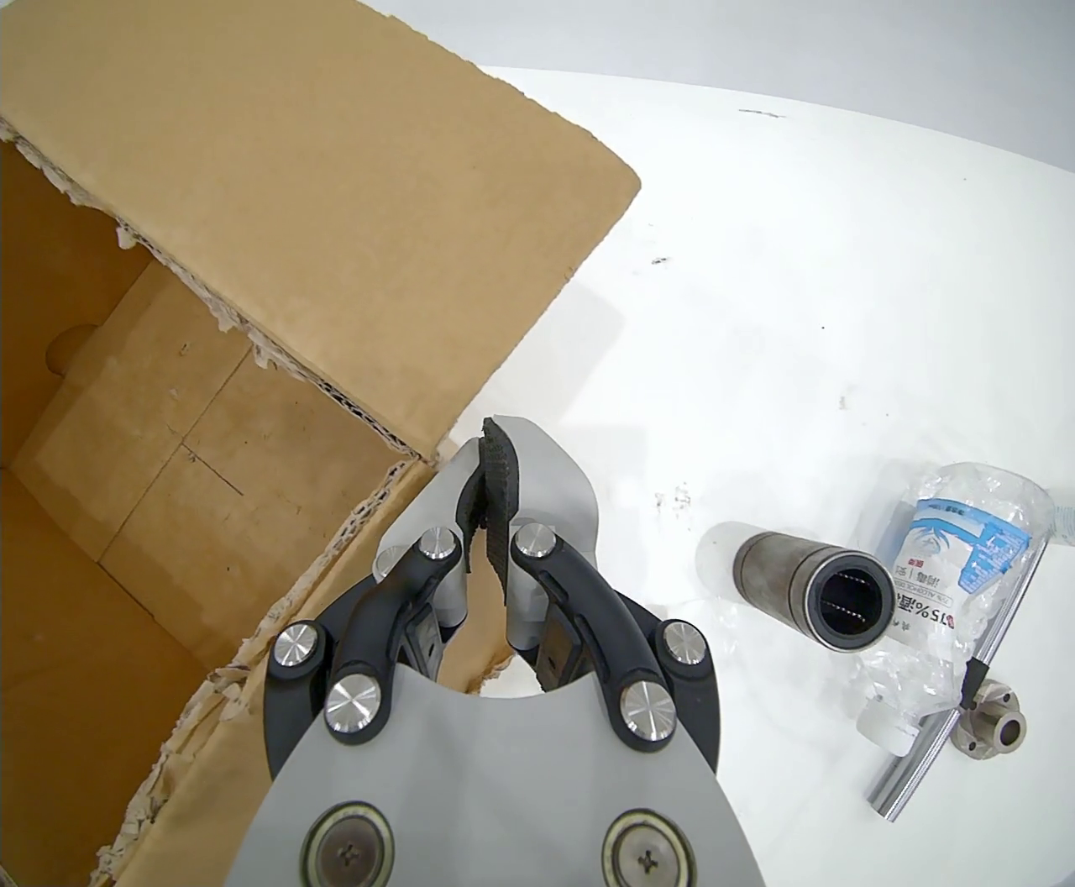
From the image, the width of the steel linear bearing near (797, 587) is estimated at 1.9 in.
